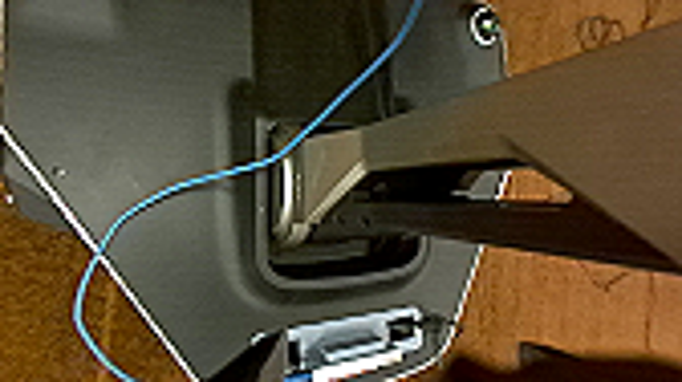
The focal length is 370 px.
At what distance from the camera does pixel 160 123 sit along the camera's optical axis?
0.382 meters

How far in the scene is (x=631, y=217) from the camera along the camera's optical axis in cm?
10.8

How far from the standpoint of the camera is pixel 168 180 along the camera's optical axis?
1.249 ft

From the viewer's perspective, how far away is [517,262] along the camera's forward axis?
1128mm

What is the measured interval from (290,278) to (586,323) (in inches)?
51.26

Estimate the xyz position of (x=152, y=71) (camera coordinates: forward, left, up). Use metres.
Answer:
(0.379, 0.194, 0.124)

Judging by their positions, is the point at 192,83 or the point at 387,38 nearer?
the point at 192,83

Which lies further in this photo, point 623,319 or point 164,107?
point 623,319

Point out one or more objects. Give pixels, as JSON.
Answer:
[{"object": "thin blue cable", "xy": [209, 176]}]

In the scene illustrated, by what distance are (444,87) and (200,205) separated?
14.76 inches

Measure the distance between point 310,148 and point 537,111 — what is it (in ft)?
0.660

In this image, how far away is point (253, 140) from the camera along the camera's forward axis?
393 mm

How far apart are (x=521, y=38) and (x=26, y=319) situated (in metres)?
1.263

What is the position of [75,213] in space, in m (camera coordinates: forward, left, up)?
(0.349, 0.252, -0.021)

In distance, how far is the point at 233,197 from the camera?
391mm

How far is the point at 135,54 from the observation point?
0.374m

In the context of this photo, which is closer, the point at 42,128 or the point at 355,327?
the point at 42,128

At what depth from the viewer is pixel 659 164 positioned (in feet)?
0.332
